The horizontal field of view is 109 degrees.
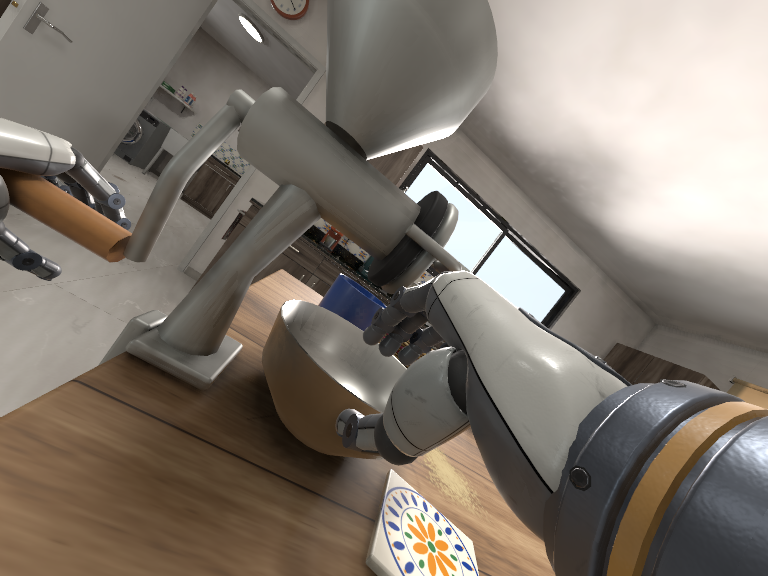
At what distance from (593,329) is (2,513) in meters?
4.036

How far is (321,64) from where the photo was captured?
2249mm

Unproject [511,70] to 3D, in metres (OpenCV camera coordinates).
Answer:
(0.798, -1.361, 1.712)

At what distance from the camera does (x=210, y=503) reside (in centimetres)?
15.3

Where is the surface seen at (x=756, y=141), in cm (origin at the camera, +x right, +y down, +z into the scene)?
(169.4, -66.6, 124.5)

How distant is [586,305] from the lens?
3107 mm

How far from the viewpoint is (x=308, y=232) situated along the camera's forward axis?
8.048ft

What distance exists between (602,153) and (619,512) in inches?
95.48

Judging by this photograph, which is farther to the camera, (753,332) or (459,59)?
(753,332)

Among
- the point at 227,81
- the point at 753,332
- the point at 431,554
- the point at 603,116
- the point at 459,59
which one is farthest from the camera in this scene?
the point at 227,81

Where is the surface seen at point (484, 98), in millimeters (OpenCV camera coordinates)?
(749, -1413, 2040)

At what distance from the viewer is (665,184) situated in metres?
1.704

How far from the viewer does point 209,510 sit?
0.150 metres

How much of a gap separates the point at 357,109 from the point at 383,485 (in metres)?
0.328

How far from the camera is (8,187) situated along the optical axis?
19.3cm

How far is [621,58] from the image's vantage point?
4.270 feet

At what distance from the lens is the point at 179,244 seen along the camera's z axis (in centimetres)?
284.0

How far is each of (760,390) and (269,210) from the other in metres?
4.033

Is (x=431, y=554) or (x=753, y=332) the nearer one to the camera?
(x=431, y=554)

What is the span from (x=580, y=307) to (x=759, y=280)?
4.291 ft

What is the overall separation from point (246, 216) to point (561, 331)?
334.8 centimetres

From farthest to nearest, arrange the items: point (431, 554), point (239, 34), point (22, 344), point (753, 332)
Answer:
1. point (239, 34)
2. point (753, 332)
3. point (22, 344)
4. point (431, 554)

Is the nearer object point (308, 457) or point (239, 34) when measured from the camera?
point (308, 457)
